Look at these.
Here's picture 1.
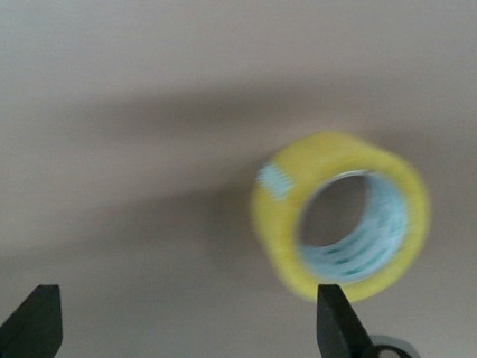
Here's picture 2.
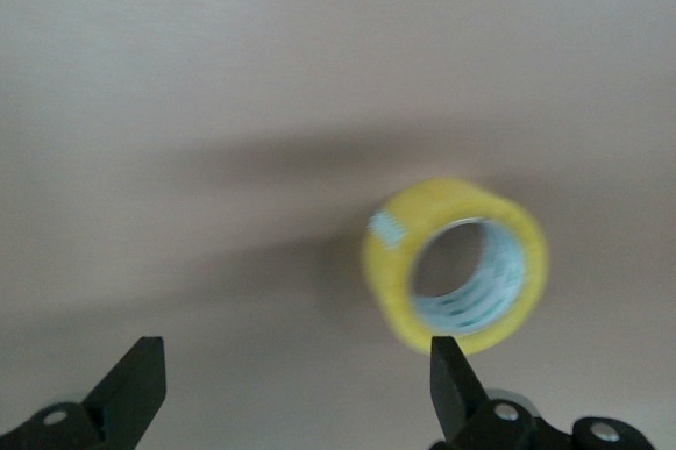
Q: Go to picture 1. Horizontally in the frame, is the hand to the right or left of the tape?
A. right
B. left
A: B.
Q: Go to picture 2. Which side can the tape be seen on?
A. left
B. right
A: B.
